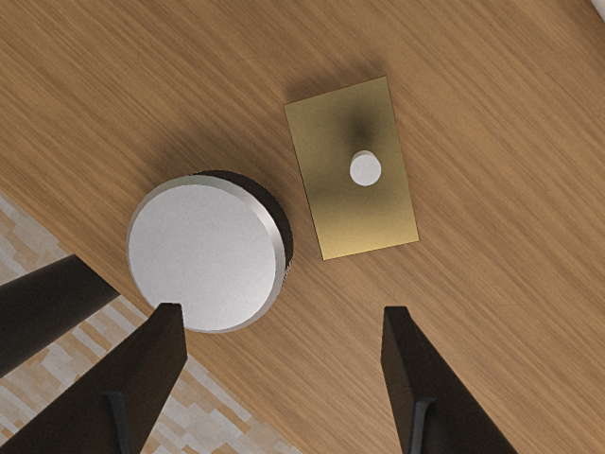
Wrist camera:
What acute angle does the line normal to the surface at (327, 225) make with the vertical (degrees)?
Approx. 0 degrees
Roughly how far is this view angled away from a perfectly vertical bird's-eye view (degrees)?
Approx. 16 degrees
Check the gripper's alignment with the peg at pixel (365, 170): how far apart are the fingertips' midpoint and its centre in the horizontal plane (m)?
Approx. 0.048 m
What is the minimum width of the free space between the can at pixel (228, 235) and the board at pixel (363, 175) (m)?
Approx. 0.014 m
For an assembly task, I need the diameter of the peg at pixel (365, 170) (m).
Approx. 0.013 m
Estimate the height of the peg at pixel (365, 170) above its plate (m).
Approx. 0.034 m
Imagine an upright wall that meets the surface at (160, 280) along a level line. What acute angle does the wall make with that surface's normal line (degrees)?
Approx. 0 degrees
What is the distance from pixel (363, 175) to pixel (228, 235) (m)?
Approx. 0.072 m
